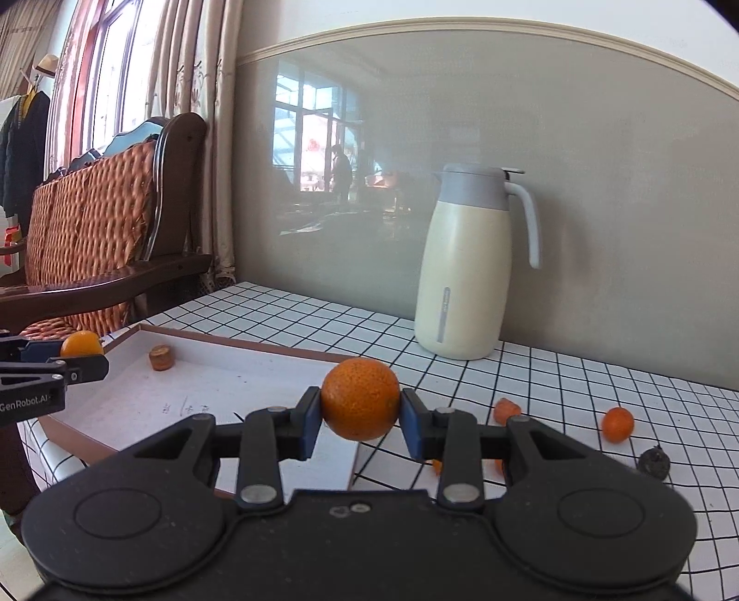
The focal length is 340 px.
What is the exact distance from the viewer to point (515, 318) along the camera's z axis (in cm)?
57.0

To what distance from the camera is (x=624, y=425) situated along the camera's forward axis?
11.48 inches

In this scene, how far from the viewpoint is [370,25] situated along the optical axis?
508mm

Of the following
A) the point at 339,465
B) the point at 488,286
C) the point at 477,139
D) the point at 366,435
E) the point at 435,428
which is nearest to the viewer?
the point at 435,428

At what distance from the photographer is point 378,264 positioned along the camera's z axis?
26.11 inches

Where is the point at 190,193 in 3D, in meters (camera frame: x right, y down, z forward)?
(-0.402, -0.286, 0.708)

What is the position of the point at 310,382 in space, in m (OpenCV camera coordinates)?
(-0.060, 0.081, 0.405)

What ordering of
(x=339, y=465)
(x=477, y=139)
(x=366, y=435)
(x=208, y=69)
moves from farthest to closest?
1. (x=208, y=69)
2. (x=477, y=139)
3. (x=339, y=465)
4. (x=366, y=435)

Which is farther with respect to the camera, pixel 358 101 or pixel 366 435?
pixel 358 101

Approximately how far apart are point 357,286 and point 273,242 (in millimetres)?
231

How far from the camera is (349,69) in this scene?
0.561 metres

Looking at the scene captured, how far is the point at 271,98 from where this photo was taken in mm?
654

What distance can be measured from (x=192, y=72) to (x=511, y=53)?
0.743 metres

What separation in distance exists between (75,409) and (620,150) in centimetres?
86.1

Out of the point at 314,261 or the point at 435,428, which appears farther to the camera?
the point at 314,261

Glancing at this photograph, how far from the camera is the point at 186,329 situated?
1.742 feet

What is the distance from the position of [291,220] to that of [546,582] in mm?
757

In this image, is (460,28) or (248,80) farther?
(248,80)

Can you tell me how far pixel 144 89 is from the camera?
28.04 inches

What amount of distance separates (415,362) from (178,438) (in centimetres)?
42.9

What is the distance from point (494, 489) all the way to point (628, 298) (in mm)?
436

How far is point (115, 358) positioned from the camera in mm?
371

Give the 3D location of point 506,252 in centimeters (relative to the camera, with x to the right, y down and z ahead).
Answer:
(20.2, -8.7, 44.5)
